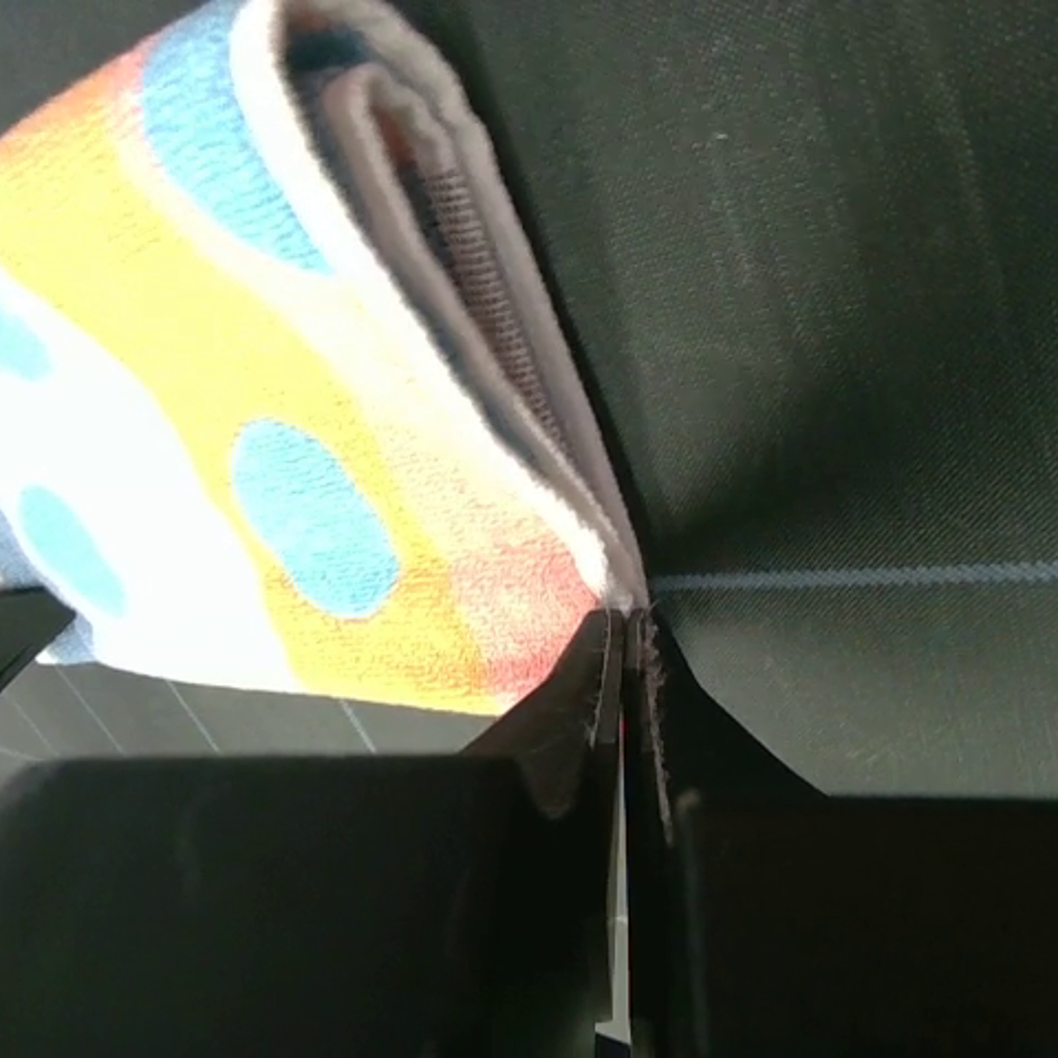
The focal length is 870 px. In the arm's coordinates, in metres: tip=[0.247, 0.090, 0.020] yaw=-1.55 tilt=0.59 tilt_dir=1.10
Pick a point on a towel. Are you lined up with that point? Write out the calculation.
Towel: at (263, 408)
Spot straight below the gripper: (657, 596)
Offset right in the picture ≈ -0.072 m
Offset up in the picture ≈ 0.027 m
Picture right, in the arm's axes = (cos(yaw), sin(yaw)) = (cos(-1.55), sin(-1.55)) = (0.021, -1.000)
Picture up, in the arm's axes = (-sin(yaw), cos(yaw)) = (1.000, 0.021)
Move = offset right · picture right + offset up · picture up = -0.072 · (0.021, -1.000) + 0.027 · (1.000, 0.021) = (0.025, 0.073) m
Target = tip + move = (0.247, 0.090) + (0.025, 0.073) = (0.272, 0.163) m
Distance to move = √(0.025² + 0.073²) = 0.077 m
Lined up (within 0.02 m)? 0.077 ≥ 0.02, so no
